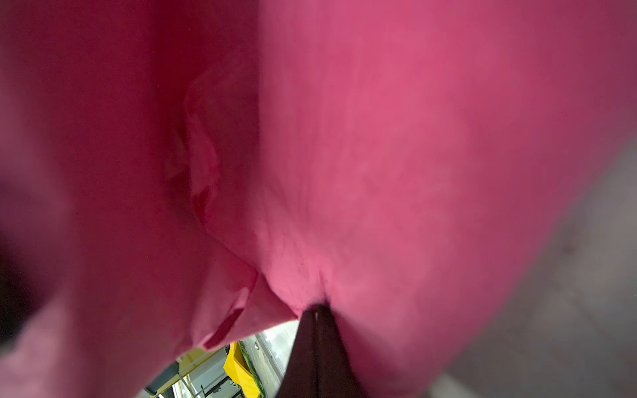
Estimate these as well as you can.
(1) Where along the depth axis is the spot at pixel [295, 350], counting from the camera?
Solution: 2.8 in
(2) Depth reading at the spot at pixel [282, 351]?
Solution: 8.0 in
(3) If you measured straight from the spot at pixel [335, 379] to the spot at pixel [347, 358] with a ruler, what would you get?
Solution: 0.4 in
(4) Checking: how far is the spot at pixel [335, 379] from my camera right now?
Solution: 2.3 in
